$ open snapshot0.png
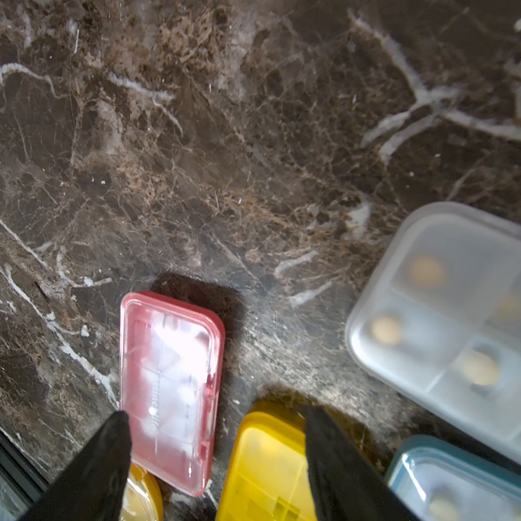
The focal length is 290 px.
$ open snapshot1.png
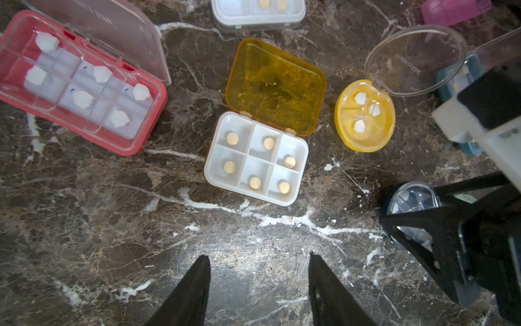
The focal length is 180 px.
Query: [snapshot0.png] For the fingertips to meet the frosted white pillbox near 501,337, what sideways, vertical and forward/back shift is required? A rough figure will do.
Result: 10 centimetres right, 2 centimetres up and 2 centimetres forward from the fingertips.
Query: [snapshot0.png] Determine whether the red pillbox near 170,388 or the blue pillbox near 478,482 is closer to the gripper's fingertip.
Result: The red pillbox is nearer.
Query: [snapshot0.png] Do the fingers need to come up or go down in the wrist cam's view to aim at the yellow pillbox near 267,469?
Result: Move the hand down.
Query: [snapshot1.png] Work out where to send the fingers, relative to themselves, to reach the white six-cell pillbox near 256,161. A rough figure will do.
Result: I'd say 0 centimetres left, 1 centimetre up and 10 centimetres forward.
